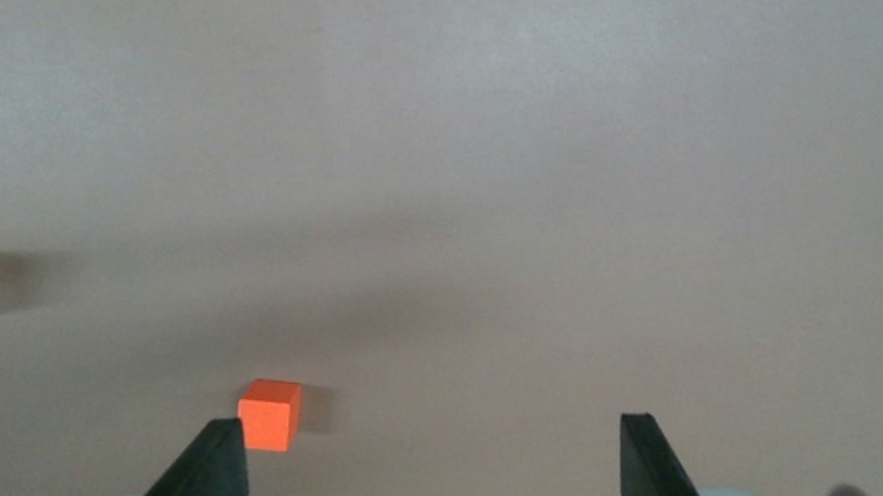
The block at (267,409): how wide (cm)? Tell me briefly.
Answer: A gripper closing on the block at (267,409) needs an opening of about 5.6cm.
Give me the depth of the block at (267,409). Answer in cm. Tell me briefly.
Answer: Measured from the camera, the block at (267,409) is 61.3cm away.
